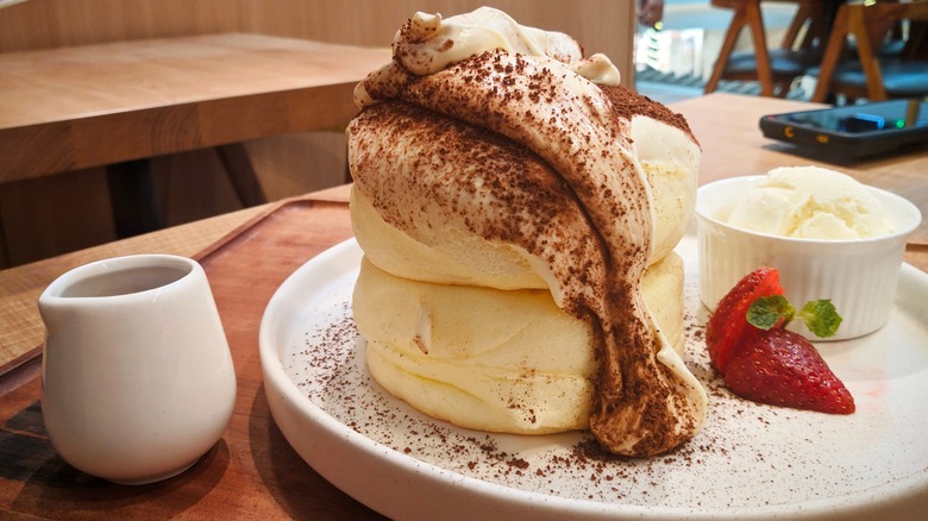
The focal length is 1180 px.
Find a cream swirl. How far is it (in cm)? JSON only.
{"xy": [607, 231], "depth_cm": 33.9}
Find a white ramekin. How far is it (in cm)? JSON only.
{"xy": [803, 259], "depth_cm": 42.7}
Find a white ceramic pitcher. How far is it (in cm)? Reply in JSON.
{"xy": [133, 366], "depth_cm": 32.6}
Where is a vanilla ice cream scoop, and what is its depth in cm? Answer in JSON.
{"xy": [812, 206], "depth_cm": 44.3}
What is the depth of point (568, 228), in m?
0.337
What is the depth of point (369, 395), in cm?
38.1
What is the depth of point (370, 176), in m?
0.359
